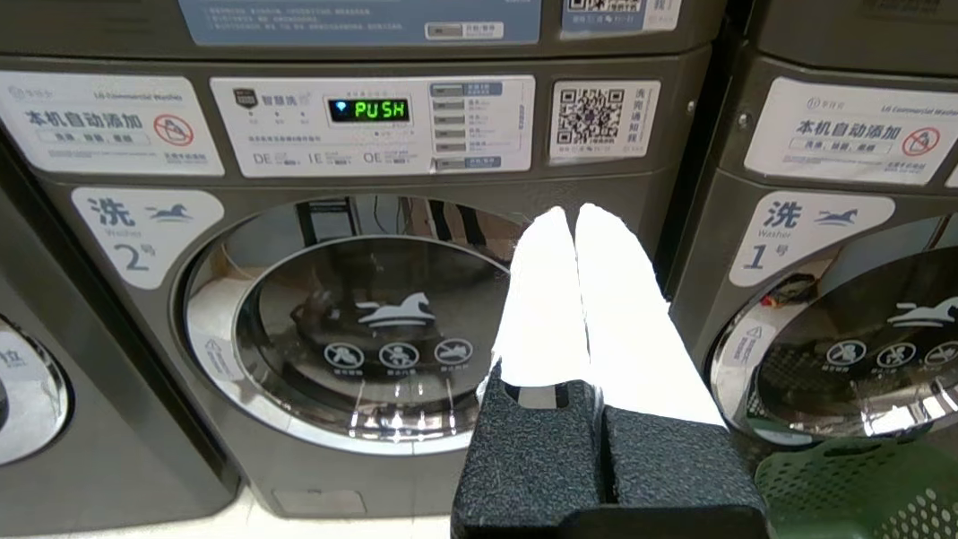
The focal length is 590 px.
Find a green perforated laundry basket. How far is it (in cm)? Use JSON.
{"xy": [867, 497], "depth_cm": 113.3}
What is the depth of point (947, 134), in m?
0.55
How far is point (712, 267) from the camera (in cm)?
71.0
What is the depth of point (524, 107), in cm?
53.8
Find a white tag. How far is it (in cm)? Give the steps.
Location: (855, 134)
Edge pixels: (757, 124), (954, 142)
Span in the image = √((954 − 757)² + (142 − 124)²) = 198 px
True span ≈ 19.0 cm
Depth = focal length × true span / span in the image = 590 × 19.0 / 198 = 56.6 cm
